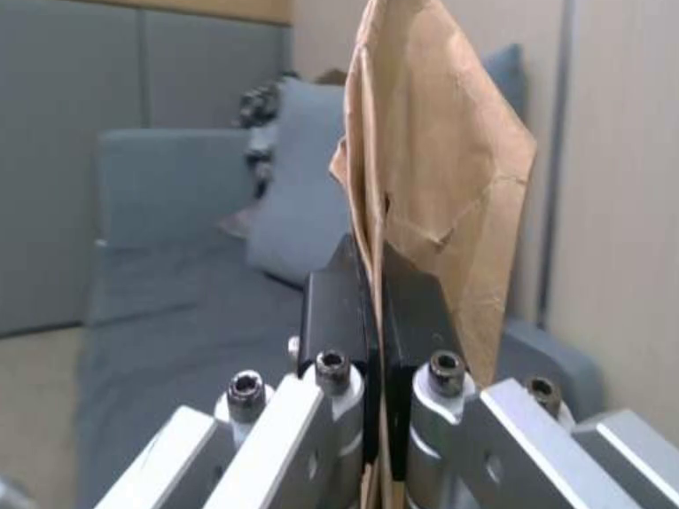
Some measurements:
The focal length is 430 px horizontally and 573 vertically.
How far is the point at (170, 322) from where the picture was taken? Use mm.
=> 770 millimeters.
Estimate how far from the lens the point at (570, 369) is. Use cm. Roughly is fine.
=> 69 centimeters.
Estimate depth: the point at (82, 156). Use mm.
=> 1504 millimeters.
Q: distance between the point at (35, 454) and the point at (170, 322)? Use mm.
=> 491 millimeters.
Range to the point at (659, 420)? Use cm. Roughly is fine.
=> 63 centimeters.
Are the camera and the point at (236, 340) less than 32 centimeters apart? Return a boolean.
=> False
